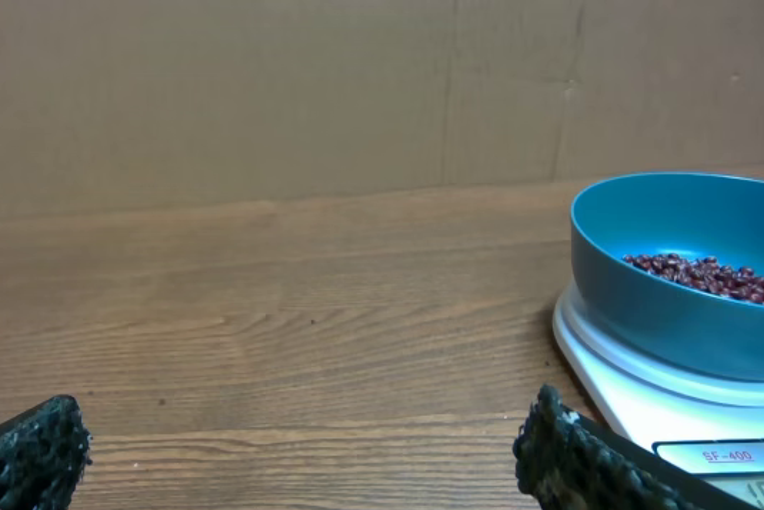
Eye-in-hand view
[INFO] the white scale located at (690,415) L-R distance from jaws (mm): right: 209
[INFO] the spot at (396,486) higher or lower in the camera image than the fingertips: lower
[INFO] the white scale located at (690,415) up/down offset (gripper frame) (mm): down: 117
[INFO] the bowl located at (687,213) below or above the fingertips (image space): above
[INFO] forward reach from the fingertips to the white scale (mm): 120
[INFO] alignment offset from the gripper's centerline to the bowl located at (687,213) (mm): right: 277 and down: 48
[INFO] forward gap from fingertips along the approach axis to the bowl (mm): 250
